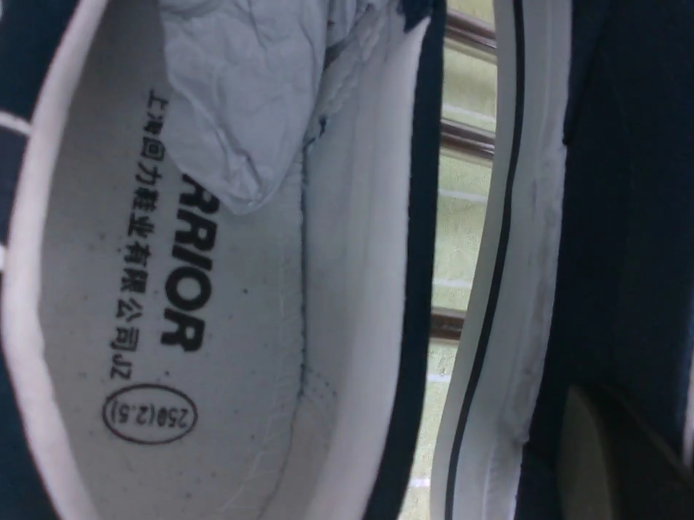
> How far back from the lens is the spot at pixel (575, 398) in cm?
11.1cm
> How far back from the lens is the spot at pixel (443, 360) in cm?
27.0cm
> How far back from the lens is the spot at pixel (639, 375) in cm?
10.1cm
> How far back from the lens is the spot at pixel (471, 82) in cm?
30.6cm
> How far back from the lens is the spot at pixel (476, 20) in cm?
31.0cm
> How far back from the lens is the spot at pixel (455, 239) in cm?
28.6cm
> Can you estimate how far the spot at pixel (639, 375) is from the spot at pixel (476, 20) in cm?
24.6cm
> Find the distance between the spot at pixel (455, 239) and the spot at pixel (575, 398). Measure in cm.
17.8cm
